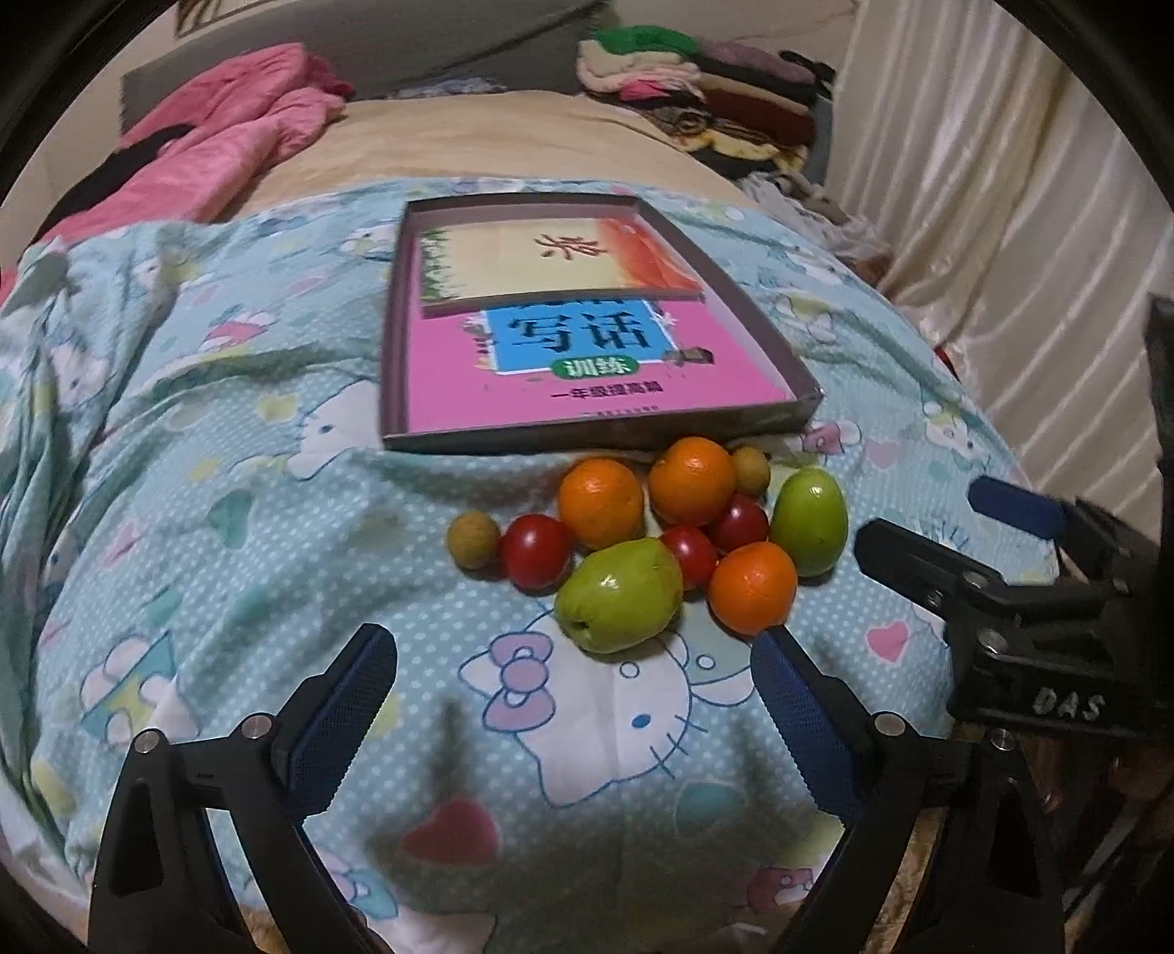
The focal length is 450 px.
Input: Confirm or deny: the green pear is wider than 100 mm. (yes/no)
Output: No
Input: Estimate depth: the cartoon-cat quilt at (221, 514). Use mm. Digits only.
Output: 157
